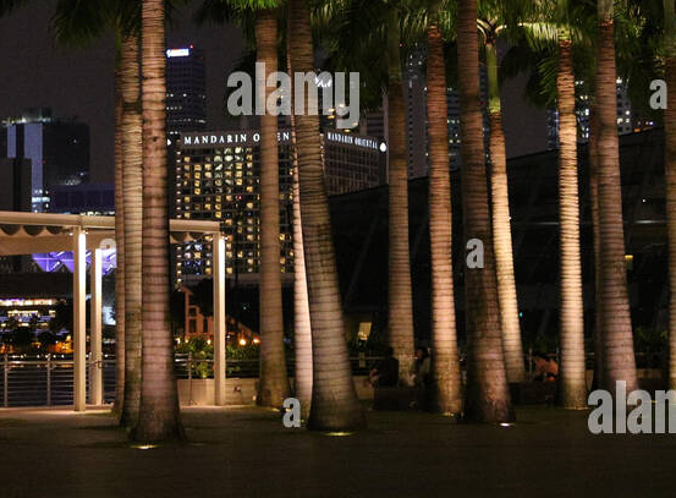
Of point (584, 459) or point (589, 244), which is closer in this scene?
point (584, 459)

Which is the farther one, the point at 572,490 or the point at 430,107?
the point at 430,107

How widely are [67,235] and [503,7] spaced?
10265 millimetres

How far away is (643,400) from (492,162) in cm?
746

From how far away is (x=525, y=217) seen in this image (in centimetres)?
7370

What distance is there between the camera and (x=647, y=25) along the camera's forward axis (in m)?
38.2

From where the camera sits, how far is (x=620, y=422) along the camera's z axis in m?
29.6

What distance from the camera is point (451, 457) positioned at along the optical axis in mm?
22895

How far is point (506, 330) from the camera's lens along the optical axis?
36.8 meters

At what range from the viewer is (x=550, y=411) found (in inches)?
1382

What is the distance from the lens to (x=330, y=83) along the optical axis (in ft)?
125

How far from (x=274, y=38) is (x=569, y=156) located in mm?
7369

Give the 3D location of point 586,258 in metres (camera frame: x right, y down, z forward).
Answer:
(9.71, 0.37, 69.39)

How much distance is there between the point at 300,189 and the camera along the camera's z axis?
29.6m

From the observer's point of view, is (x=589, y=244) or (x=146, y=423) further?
(x=589, y=244)

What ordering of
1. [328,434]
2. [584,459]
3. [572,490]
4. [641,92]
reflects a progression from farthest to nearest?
[641,92], [328,434], [584,459], [572,490]

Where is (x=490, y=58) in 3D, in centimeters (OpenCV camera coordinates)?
(351, -438, 4039)

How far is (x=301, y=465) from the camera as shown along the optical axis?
2158 cm

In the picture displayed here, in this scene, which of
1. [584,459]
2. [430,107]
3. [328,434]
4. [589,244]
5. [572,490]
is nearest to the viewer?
[572,490]

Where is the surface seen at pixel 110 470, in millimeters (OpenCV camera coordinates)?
(-2703, 2624, 21050)

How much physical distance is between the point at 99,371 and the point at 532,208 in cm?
3830

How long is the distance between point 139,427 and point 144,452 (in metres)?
1.32

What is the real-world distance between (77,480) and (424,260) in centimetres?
5924
